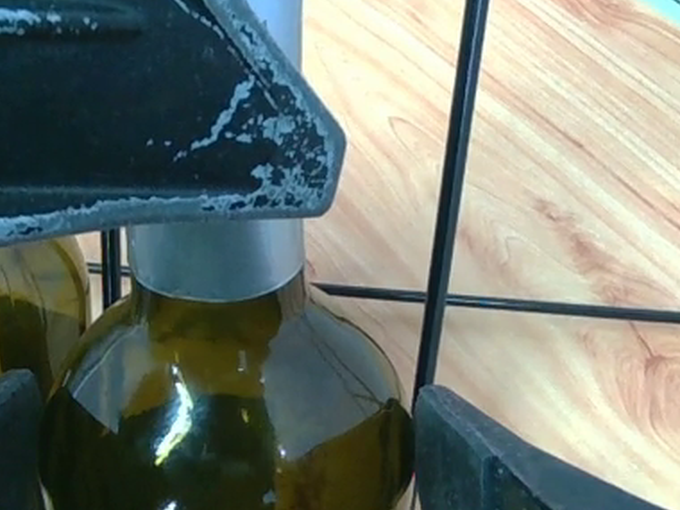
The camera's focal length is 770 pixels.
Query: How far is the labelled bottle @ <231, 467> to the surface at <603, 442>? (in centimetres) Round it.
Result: approximately 25 centimetres
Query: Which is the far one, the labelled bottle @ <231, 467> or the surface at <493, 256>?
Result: the surface at <493, 256>
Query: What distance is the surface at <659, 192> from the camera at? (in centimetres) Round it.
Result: approximately 38 centimetres
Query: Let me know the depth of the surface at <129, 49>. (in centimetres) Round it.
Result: approximately 8 centimetres
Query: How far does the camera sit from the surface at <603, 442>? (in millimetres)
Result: approximately 327 millimetres
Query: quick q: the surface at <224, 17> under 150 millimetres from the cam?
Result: yep
